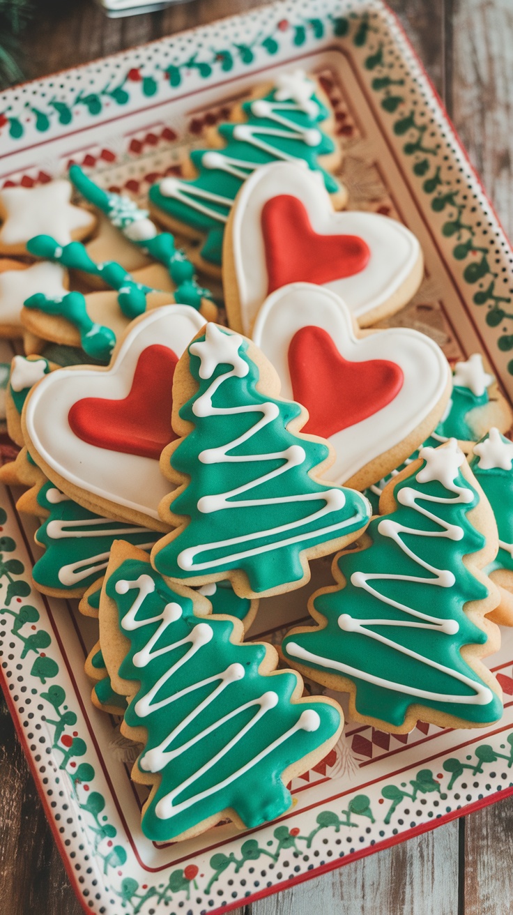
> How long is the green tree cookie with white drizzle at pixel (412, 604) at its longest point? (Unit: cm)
8.9 centimetres.
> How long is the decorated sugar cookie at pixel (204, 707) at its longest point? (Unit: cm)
9.2 centimetres.
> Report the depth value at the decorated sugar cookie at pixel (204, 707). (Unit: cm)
37.0 centimetres.
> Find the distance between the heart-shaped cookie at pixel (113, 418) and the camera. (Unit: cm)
39.3 centimetres.
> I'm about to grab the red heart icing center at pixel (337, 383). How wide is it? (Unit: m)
0.034 metres.
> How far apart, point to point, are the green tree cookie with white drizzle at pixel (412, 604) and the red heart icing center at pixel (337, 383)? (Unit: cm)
7.3 centimetres.
